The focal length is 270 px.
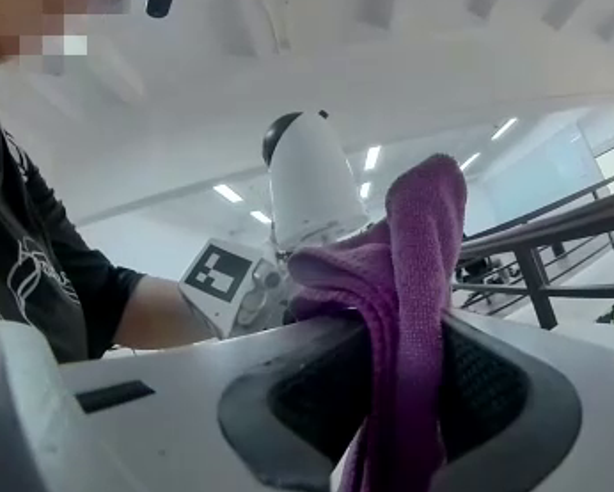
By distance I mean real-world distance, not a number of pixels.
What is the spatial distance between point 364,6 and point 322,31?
560mm

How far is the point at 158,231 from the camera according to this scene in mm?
4783

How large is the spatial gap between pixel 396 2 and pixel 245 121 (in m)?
2.16

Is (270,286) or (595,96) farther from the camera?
(595,96)

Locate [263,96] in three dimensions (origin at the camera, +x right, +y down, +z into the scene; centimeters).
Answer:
(-54.2, -152.0, 265.2)

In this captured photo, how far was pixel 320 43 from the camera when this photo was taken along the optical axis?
2601mm

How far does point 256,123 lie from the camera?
8.679ft

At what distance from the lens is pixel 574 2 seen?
1488 mm

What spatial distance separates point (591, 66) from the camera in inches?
83.30

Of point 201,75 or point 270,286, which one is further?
point 201,75

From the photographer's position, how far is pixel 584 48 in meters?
2.11

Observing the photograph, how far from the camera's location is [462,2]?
2.10 m

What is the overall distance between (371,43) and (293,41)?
0.94 metres

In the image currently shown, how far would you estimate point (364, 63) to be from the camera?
8.369 feet

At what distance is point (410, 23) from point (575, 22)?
10.442 ft

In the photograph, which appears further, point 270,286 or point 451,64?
point 451,64

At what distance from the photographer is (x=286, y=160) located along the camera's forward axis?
0.664ft

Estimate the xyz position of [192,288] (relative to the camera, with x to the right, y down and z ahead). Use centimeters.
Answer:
(-11.0, 4.2, 27.4)

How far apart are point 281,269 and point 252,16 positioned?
2.86 meters

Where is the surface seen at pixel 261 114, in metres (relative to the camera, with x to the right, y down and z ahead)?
(-0.529, -1.305, 2.642)

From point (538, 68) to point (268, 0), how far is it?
3.79 m
